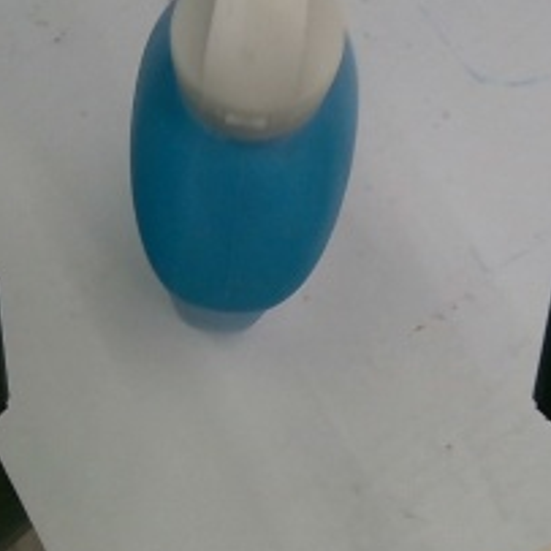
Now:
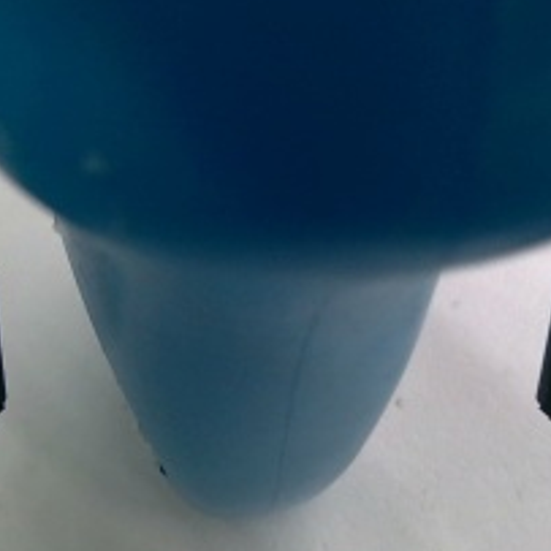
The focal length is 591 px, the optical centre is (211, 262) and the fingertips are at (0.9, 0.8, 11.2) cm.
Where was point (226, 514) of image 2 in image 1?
[199, 333]
